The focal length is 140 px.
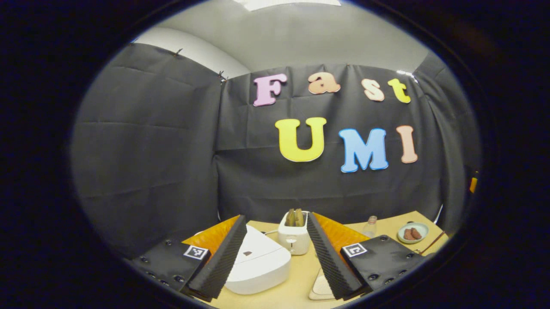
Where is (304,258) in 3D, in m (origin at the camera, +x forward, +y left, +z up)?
(0.386, -0.114, -0.460)

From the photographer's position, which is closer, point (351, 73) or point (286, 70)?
point (351, 73)

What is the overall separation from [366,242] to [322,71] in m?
1.04

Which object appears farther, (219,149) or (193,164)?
(219,149)

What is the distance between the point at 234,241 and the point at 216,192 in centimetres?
88.2

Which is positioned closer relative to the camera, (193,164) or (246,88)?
(193,164)

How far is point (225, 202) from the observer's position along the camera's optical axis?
2.794 feet

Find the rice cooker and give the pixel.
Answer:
(258, 264)

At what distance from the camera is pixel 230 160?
87.7 cm

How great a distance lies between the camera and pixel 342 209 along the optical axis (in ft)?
2.19

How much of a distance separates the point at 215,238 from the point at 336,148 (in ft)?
2.38

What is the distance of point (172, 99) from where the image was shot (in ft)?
1.85

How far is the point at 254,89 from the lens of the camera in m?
0.87

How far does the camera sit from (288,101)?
2.652ft

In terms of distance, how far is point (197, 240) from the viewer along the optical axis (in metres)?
0.08

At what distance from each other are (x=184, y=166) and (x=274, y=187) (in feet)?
1.79

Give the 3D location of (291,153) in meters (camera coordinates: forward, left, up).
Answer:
(0.757, -0.087, 0.015)

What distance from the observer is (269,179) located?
0.79 meters
